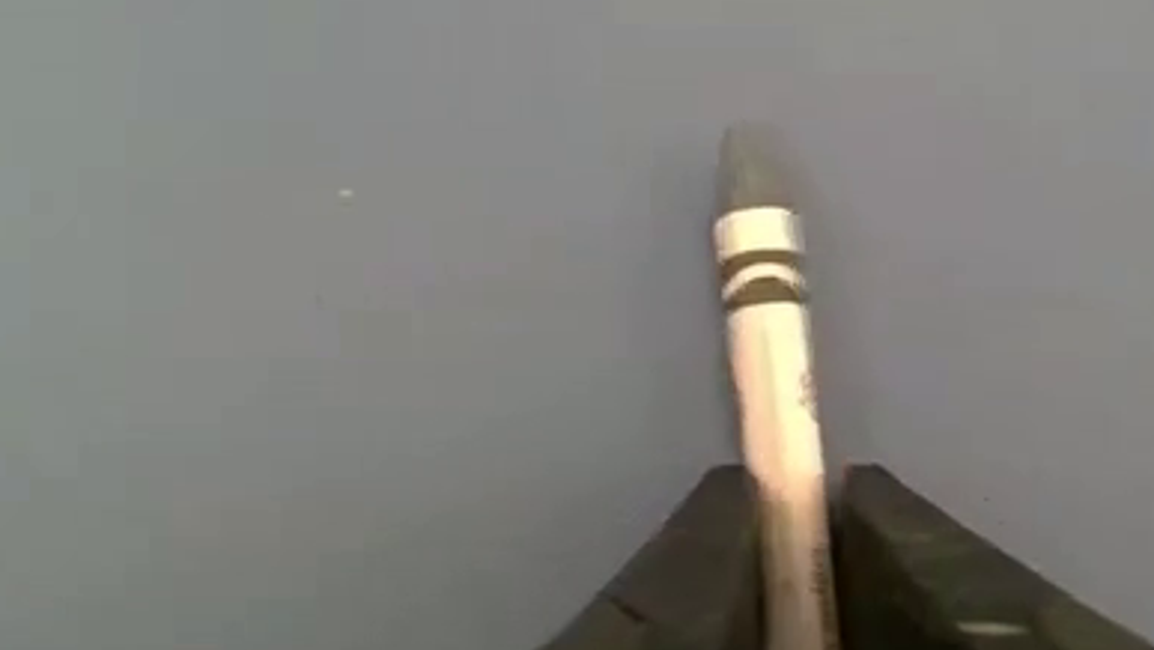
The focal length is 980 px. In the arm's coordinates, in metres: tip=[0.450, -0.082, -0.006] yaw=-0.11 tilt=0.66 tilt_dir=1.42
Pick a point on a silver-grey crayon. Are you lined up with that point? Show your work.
Silver-grey crayon: pixel (764, 341)
Going straight down, the gripper lands at: (790, 529)
Error right in the picture ≈ -0.005 m
Error up in the picture ≈ 0.018 m
Picture right, in the arm's axes = (cos(yaw), sin(yaw)) = (cos(-0.11), sin(-0.11)) = (0.994, -0.110)
Picture up, in the arm's axes = (-sin(yaw), cos(yaw)) = (0.110, 0.994)
Move = error right × picture right + error up × picture up = -0.005 × (0.994, -0.110) + 0.018 × (0.110, 0.994) = (-0.003, 0.018) m
Target = tip + move = (0.450, -0.082) + (-0.003, 0.018) = (0.447, -0.064) m
Distance to move = √((-0.003)² + 0.018²) = 0.018 m
Lined up (within 0.02 m)? 0.018 < 0.02, so yes
